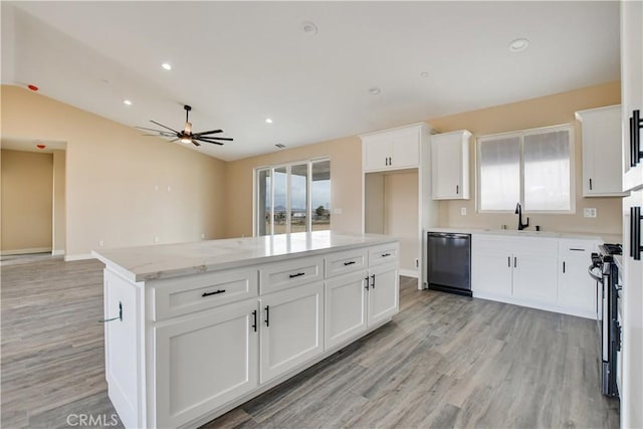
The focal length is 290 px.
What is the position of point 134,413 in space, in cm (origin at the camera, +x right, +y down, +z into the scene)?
(-91, 97, 140)

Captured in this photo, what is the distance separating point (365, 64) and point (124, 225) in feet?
22.9

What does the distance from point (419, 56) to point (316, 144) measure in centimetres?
353

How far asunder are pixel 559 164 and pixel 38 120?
961 cm

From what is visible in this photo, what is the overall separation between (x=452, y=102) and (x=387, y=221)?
7.49 feet

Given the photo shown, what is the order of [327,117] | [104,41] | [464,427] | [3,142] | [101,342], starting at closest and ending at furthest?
[464,427]
[101,342]
[104,41]
[327,117]
[3,142]

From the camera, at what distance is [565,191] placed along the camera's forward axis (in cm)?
379

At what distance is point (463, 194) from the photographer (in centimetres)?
430

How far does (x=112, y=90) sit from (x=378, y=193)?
534 cm

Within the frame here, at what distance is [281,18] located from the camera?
2887mm

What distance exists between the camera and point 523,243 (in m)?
3.59

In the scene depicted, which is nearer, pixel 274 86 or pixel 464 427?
pixel 464 427

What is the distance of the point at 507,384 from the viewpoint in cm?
201

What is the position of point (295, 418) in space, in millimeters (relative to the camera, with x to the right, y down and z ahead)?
(-147, 1170, 1651)

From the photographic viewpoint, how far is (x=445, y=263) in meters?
4.18

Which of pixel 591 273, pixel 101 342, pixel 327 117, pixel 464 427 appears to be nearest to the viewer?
pixel 464 427

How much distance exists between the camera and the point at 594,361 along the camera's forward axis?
230 centimetres

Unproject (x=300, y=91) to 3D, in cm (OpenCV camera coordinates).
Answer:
(-31, -185, 436)

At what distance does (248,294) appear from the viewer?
1664 mm

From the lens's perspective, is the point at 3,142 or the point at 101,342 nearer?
the point at 101,342

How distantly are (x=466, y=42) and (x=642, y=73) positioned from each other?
226 centimetres

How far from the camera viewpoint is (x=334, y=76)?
12.6ft

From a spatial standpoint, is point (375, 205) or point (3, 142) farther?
point (3, 142)
